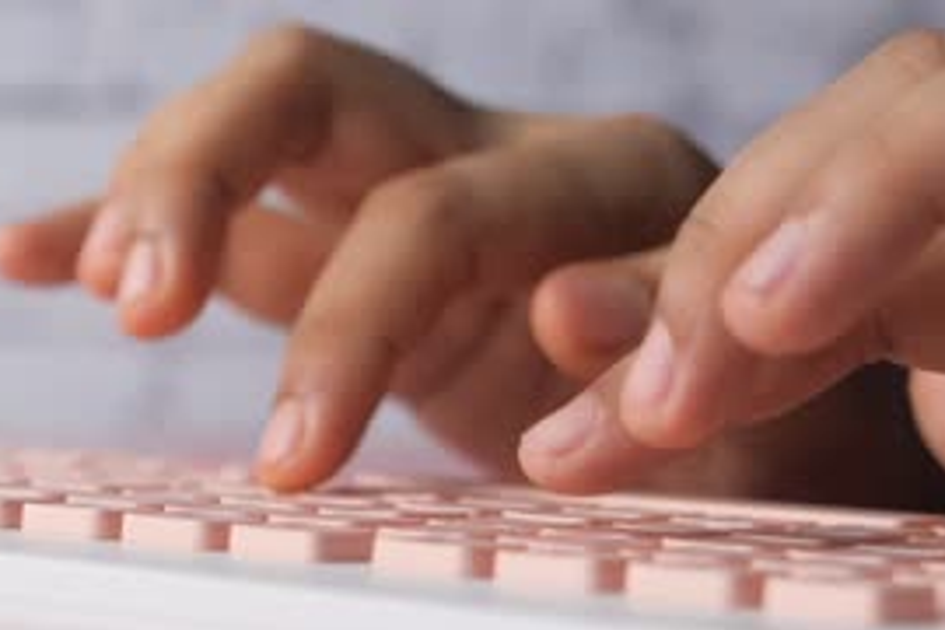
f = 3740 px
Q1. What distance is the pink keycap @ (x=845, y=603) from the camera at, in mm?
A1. Roughly 370mm from the viewpoint.

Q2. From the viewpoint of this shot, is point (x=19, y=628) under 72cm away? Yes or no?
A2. yes

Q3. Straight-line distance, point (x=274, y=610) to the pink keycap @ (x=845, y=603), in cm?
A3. Approximately 6.0cm.

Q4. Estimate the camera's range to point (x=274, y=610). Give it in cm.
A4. Looks like 39.1cm.

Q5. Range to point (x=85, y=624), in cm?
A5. About 40.9cm from the camera.

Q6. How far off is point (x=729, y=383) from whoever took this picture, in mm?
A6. It's 456mm away.

